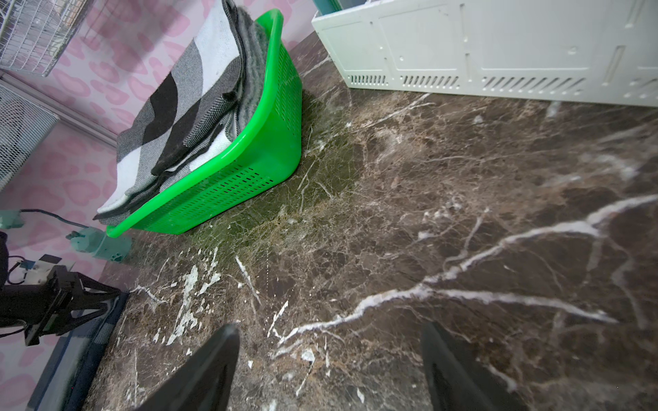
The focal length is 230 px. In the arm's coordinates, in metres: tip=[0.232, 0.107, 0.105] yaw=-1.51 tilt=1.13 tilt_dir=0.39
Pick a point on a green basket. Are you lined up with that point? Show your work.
Green basket: pixel (261, 157)
Going straight down, the gripper lands at: (403, 349)
Error right in the image ≈ -0.109 m
Error up in the image ≈ 0.172 m
Image right, in the arm's axes = (cos(yaw), sin(yaw)) = (cos(-1.51), sin(-1.51)) = (0.061, -0.998)
Image up, in the arm's axes = (-sin(yaw), cos(yaw)) = (0.998, 0.061)
Move = error right × image right + error up × image up = -0.109 × (0.061, -0.998) + 0.172 × (0.998, 0.061) = (0.165, 0.119) m
Goal = tip + move = (0.232, 0.107) + (0.165, 0.119) = (0.397, 0.226) m
Distance to move = √(0.165² + 0.119²) = 0.203 m
Lined up (within 0.02 m)? 0.203 ≥ 0.02, so no
